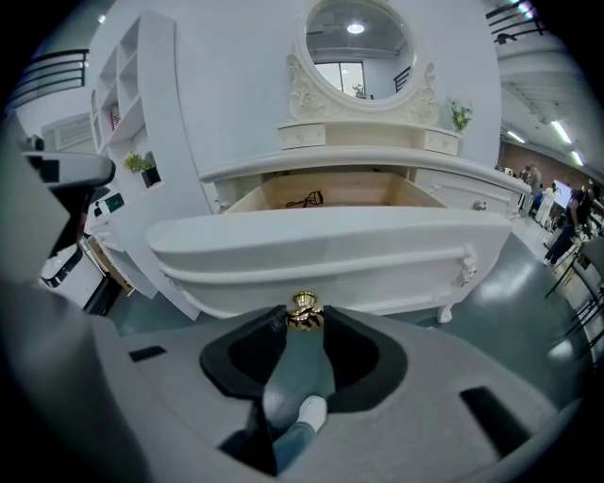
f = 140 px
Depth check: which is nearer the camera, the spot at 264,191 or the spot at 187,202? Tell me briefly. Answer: Should be the spot at 264,191.
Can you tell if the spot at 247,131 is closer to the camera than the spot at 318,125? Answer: No.
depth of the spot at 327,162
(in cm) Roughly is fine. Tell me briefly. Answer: Close to 24 centimetres.
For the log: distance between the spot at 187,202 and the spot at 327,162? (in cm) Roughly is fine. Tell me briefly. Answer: Around 87 centimetres, point to point.
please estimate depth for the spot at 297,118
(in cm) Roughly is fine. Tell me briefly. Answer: Approximately 50 centimetres.
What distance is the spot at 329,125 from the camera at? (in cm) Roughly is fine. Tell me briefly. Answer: It's roughly 43 centimetres from the lens.
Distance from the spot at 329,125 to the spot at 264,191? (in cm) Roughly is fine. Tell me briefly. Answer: My estimate is 37 centimetres.
